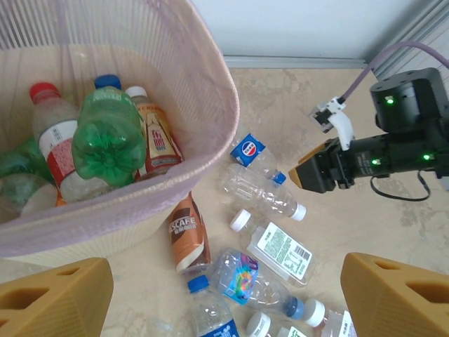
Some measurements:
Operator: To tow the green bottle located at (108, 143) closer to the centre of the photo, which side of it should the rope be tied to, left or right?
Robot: right
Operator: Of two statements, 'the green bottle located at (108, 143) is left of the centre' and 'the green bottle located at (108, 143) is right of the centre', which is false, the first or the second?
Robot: the second
